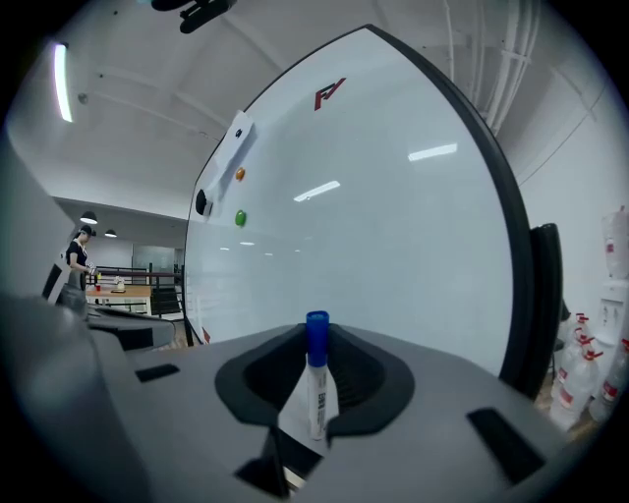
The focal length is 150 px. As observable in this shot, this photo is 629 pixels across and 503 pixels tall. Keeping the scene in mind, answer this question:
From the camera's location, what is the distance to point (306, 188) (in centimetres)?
16.8

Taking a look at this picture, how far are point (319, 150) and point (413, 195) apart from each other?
12.4 cm

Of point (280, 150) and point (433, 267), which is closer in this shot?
point (433, 267)

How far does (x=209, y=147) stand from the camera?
2523 millimetres

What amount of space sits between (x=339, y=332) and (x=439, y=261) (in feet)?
0.275

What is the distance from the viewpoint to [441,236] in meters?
0.086

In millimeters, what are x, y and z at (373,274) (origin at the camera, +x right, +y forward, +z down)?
(46, 114, 20)

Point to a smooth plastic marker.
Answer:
(316, 393)

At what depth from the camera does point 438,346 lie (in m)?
0.077

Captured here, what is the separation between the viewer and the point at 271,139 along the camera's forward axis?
0.779 ft

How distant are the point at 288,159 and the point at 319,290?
0.187 meters

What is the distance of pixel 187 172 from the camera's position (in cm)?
250.9

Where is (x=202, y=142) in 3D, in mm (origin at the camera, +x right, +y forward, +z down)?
(-2510, 2342, -2363)

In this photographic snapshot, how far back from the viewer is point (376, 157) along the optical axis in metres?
0.119

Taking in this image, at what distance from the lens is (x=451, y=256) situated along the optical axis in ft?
0.266

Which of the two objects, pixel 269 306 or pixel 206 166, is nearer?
pixel 269 306

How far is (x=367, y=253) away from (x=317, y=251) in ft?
0.166

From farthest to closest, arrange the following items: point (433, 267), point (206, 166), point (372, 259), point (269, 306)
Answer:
point (206, 166) > point (269, 306) > point (372, 259) > point (433, 267)
